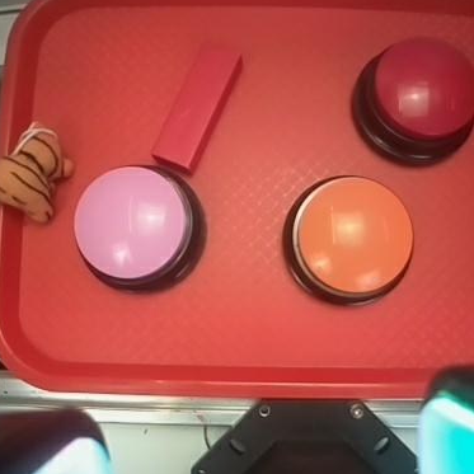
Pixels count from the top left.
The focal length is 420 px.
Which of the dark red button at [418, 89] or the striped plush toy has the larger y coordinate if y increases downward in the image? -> the striped plush toy
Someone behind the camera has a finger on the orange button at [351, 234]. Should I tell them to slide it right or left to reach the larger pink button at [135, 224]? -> left
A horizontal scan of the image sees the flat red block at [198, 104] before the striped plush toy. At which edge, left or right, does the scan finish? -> left
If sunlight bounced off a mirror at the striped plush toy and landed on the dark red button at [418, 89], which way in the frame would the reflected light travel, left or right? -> right
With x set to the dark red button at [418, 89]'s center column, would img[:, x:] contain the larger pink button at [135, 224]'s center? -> no
